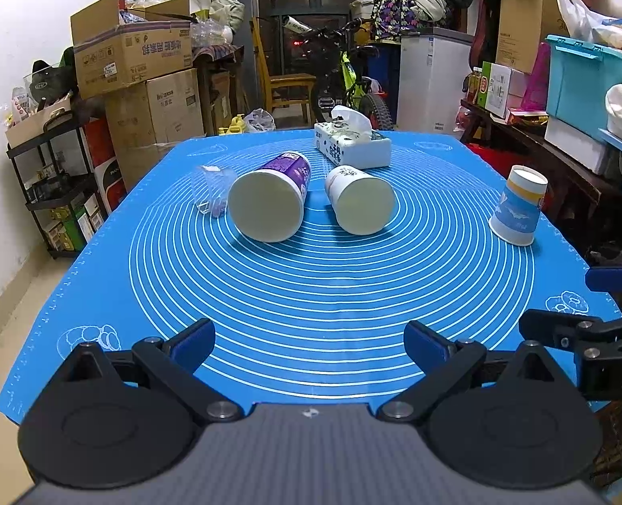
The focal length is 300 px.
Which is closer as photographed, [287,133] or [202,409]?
[202,409]

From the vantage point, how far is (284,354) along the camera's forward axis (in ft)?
0.708

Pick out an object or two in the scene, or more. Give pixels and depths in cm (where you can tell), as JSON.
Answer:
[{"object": "black rack", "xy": [51, 181]}, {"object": "tissue box", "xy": [353, 143], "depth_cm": 44.0}, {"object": "white cup", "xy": [361, 199], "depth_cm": 30.6}, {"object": "clear plastic cup", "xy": [213, 190]}, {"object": "bicycle", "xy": [351, 81], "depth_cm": 120.0}, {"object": "purple cup", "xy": [271, 197], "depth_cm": 29.4}]

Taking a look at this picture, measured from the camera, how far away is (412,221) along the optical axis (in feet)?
1.163

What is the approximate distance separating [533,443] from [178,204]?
1.464 ft

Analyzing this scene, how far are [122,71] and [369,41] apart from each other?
197.7cm

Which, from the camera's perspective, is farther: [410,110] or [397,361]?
[410,110]

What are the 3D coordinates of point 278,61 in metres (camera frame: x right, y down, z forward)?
(-0.334, -1.952, 2.604)

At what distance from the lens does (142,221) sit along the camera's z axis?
36.9 cm

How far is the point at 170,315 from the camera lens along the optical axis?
0.800ft

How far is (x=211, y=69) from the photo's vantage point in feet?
4.508

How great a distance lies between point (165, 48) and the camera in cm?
84.8

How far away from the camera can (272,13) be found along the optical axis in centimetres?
230.0

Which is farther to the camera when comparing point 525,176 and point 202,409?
point 525,176

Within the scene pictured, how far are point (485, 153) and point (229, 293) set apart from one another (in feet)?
3.818

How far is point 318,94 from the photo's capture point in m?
1.721

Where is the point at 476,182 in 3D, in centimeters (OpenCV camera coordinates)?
(28.3, -12.0, 44.8)

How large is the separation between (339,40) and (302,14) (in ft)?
5.434
